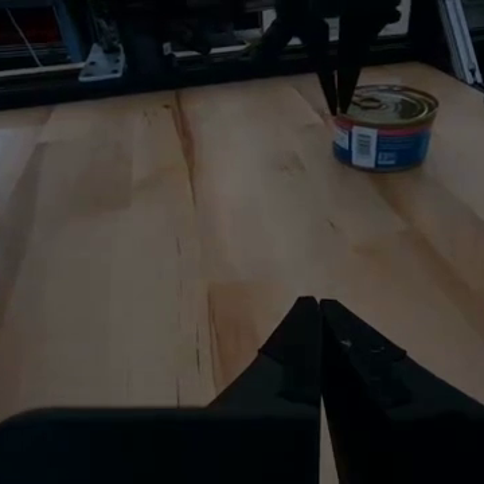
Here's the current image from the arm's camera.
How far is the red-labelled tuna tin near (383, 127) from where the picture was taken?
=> 31.8 centimetres
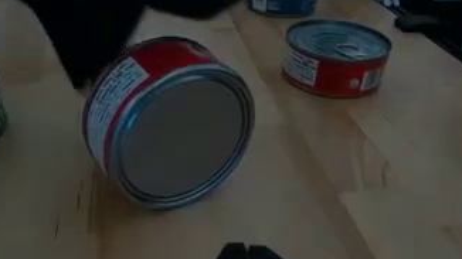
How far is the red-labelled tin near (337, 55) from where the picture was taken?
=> 34.8 centimetres
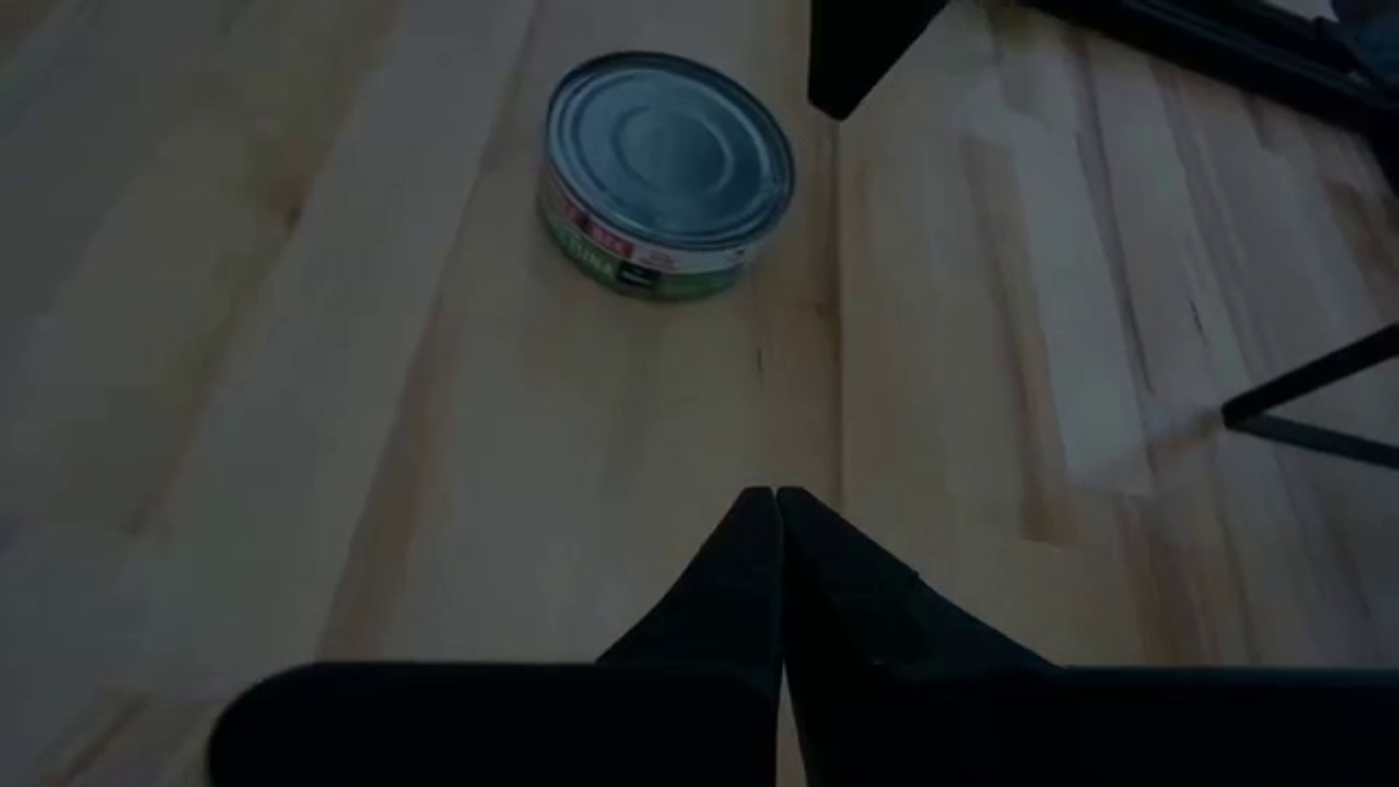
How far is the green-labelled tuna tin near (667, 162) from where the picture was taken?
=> 24.0 centimetres
